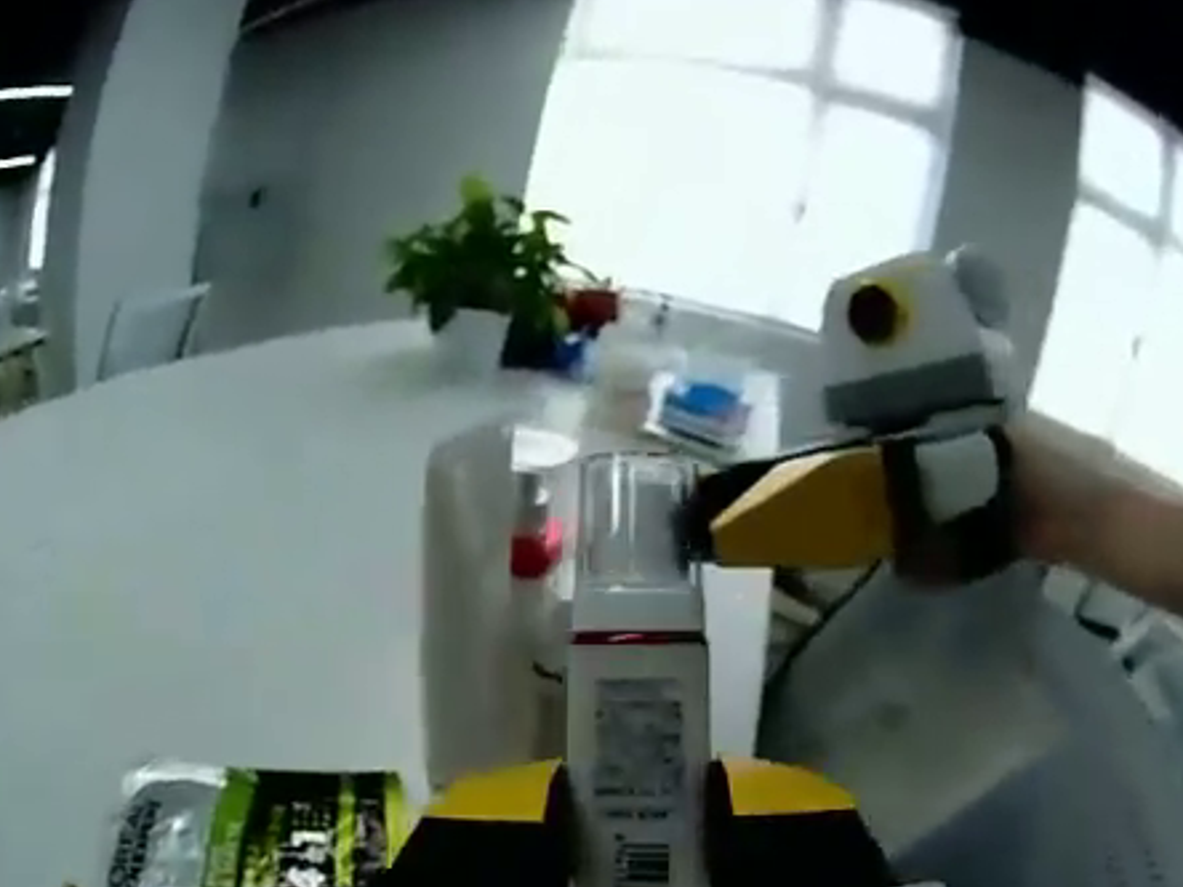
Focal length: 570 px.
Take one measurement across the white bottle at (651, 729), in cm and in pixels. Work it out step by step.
Actual span ≈ 2.8 cm
Edges: (568, 729), (710, 729)
Span in the image = 710 - 568 = 142 px
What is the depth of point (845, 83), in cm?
168.2
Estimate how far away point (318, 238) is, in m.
2.220
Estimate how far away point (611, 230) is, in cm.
209.5
